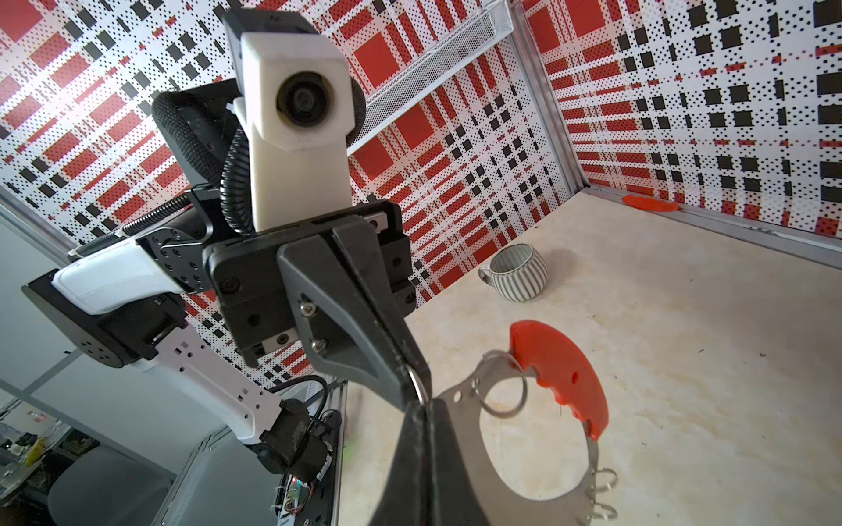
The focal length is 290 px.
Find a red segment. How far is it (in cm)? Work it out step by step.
Location: (375, 57)
Edge pixels: (363, 68), (391, 52)
Apparent size = sqrt((391 - 363)**2 + (68 - 52)**2) = 32 px
Real size ~ 6.6 cm
Distance from the camera = focal length * real size / apparent size = 290 * 6.6 / 32 = 59.8 cm
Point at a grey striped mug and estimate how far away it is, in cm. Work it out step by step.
Location: (515, 272)
Edge pixels: (498, 252), (535, 296)
Apparent size = sqrt((535 - 498)**2 + (296 - 252)**2) = 57 px
Real size ~ 10.6 cm
Distance from the camera = focal length * real size / apparent size = 290 * 10.6 / 57 = 53.9 cm
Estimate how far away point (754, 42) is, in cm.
33.2
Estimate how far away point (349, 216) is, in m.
0.15
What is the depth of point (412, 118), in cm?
66.3
